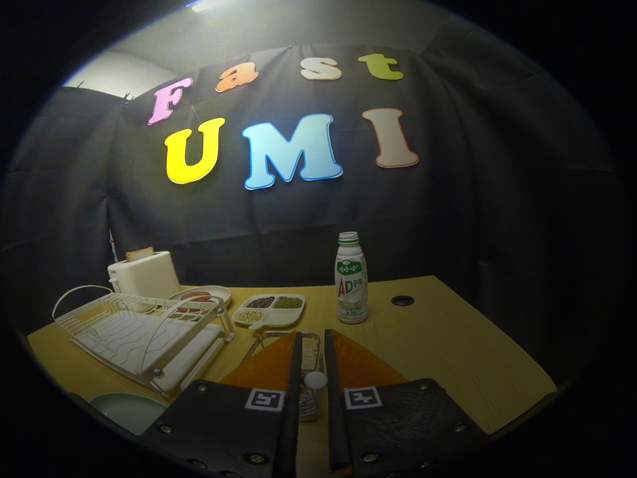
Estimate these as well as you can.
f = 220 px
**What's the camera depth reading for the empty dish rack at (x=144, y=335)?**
0.285 m

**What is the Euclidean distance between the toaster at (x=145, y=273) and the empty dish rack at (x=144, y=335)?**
0.242 m

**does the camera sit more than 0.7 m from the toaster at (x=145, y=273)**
No

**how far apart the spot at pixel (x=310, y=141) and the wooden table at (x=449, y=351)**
0.783 m

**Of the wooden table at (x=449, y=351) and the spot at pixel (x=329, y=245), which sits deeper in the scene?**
The spot at pixel (x=329, y=245)

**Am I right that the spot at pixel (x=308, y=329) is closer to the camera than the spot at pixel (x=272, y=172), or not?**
Yes

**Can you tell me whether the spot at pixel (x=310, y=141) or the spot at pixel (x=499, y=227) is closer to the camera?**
The spot at pixel (x=499, y=227)

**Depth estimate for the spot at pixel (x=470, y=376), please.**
0.171 m

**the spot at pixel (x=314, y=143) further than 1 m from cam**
No

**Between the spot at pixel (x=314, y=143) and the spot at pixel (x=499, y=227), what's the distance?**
0.715 m

